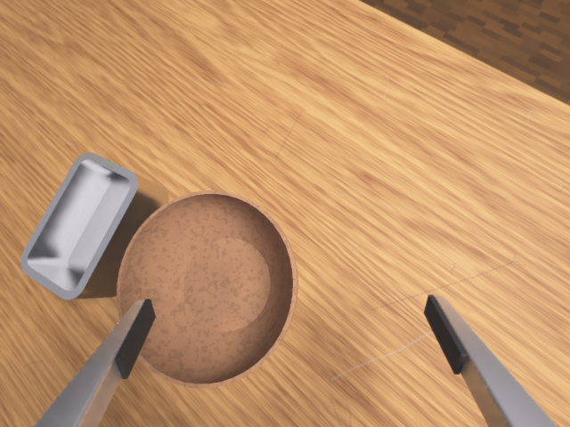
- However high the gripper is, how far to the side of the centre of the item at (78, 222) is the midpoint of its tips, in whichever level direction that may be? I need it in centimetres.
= 14.5
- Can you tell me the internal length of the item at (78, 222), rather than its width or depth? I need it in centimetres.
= 7.5
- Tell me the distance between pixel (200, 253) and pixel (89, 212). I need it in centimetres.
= 8.9
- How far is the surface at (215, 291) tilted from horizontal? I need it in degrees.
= 0
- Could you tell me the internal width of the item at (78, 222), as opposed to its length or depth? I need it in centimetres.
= 4.3
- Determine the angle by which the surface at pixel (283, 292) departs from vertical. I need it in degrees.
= 41
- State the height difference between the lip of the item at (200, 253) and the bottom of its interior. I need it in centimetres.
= 3.4
